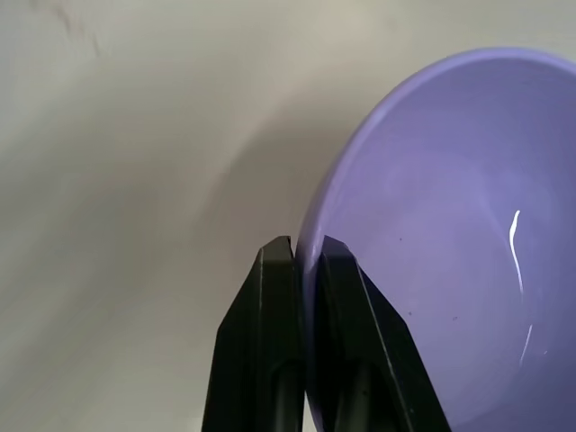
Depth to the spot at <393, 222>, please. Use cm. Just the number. 12.3
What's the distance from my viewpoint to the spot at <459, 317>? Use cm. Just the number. 13.1
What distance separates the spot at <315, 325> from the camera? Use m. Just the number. 0.073
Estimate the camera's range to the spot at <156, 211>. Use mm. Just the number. 146
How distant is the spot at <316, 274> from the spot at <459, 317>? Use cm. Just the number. 8.6
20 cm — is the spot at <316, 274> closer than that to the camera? Yes
